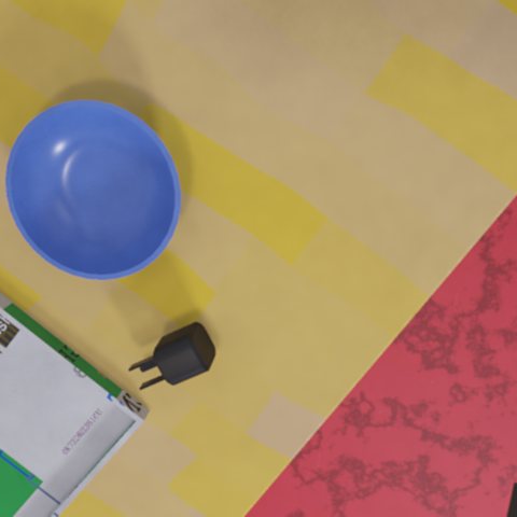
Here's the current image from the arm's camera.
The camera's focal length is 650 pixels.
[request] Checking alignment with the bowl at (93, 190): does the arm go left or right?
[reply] left
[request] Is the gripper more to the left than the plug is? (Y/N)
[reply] N
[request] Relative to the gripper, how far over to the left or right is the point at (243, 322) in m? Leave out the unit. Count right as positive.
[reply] -0.010
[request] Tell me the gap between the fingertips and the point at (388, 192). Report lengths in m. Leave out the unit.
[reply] 0.245
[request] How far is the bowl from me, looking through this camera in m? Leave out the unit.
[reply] 0.356
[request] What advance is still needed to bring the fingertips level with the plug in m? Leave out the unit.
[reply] 0.201
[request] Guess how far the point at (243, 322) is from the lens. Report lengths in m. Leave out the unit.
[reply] 0.372
